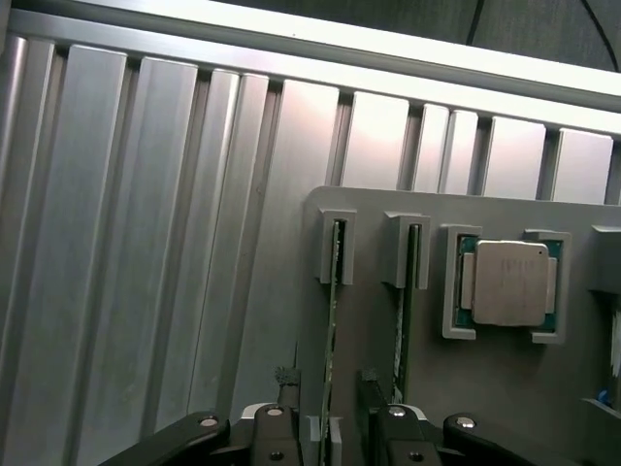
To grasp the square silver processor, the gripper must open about 0.039 m.
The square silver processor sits 0.192 m from the camera.
